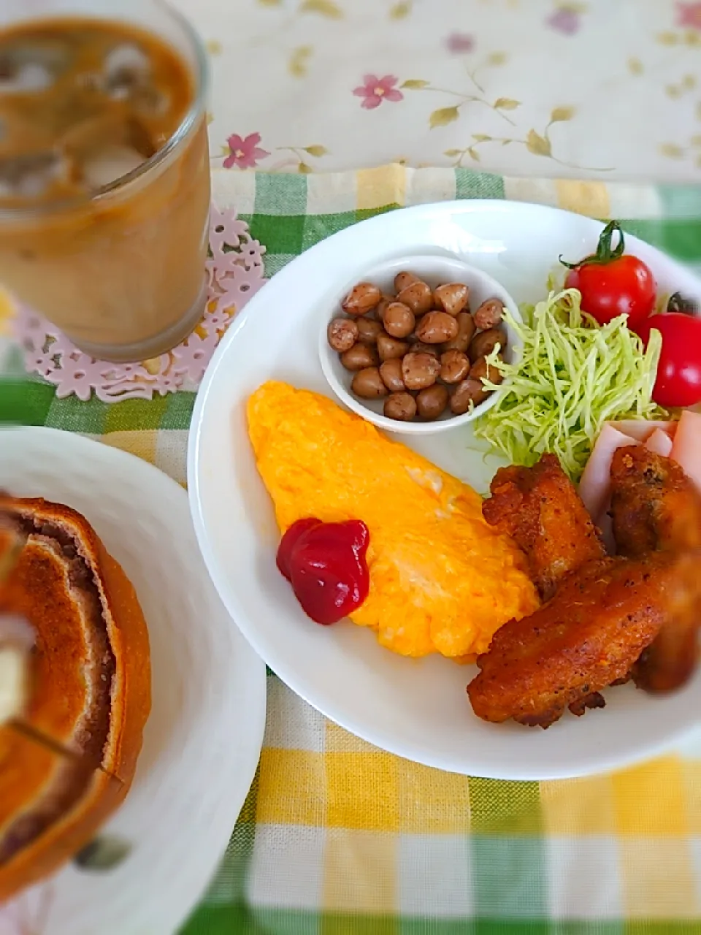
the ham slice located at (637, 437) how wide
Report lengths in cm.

5.1 cm

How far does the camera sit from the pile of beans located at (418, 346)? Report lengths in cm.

47.1 cm

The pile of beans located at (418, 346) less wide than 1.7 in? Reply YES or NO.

NO

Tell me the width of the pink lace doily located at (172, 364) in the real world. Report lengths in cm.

9.7 cm

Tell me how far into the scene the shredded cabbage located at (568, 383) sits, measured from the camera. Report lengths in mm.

468 mm

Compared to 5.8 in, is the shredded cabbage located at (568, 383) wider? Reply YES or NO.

NO

